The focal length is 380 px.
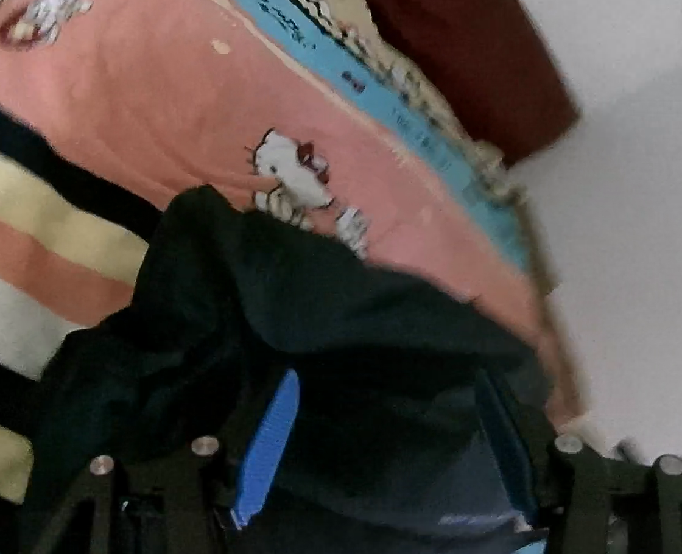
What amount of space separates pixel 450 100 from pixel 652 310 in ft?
3.54

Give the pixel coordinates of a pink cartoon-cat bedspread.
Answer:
(161, 77)

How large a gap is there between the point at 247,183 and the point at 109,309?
0.750 feet

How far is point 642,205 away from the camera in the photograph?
1005 millimetres

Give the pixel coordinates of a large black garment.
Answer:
[295,314]

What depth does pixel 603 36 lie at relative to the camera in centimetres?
106.3

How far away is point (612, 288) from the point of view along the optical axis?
3.264 ft

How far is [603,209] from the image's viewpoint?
1.13 metres

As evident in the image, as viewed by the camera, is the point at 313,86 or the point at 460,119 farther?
the point at 460,119

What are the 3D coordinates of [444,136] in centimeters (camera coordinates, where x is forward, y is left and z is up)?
(116.1, -34.0, 47.4)

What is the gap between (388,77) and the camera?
3.352ft

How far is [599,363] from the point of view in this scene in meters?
0.93

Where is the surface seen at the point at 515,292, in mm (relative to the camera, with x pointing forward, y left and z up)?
(1093, -549, -51)

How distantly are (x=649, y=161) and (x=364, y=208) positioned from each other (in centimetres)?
125.9

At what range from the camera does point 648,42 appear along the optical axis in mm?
994

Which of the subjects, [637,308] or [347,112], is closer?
[347,112]

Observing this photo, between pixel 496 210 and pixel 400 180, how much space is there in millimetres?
662

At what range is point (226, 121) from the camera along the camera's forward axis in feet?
1.41

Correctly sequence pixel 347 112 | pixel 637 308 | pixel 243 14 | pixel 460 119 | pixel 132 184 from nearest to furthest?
pixel 132 184
pixel 243 14
pixel 347 112
pixel 637 308
pixel 460 119
